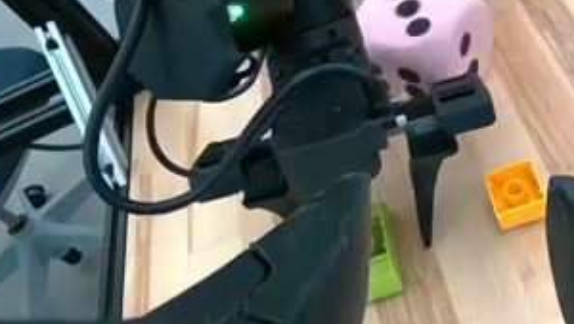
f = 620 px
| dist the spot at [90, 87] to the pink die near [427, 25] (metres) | 0.31 |
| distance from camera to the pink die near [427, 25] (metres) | 0.40 |
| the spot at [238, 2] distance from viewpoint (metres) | 0.28 |
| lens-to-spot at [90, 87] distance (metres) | 0.57 |
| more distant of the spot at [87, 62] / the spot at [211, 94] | spot at [87, 62] |
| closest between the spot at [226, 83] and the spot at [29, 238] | spot at [226, 83] |
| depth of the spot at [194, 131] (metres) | 0.57 |
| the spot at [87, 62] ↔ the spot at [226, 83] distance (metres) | 0.35 |
